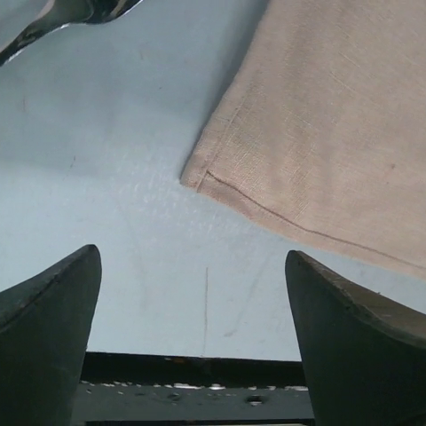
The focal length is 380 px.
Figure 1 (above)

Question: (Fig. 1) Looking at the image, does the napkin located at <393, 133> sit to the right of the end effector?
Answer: Yes

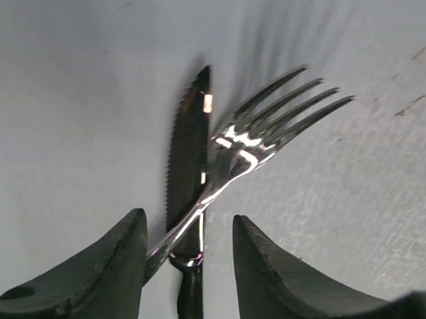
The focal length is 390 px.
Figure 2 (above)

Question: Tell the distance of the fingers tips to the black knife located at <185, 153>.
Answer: Around 0.030m

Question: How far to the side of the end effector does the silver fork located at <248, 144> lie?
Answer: 0.025m right

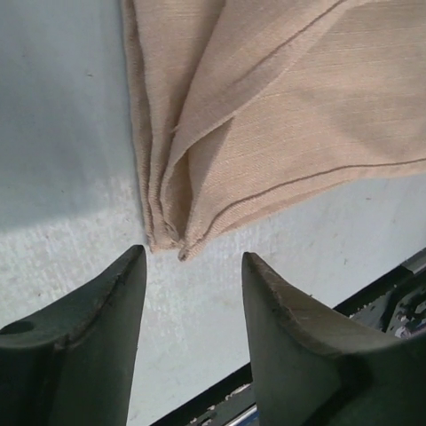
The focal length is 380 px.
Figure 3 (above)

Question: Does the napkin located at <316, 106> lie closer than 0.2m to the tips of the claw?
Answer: Yes

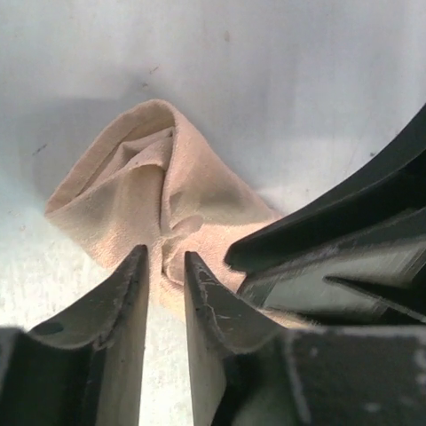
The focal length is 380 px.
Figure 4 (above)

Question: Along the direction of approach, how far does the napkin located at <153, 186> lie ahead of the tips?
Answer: Around 0.033m

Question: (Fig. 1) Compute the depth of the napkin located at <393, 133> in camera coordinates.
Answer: Around 0.208m

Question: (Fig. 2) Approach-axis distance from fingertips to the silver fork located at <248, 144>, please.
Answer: Around 0.029m

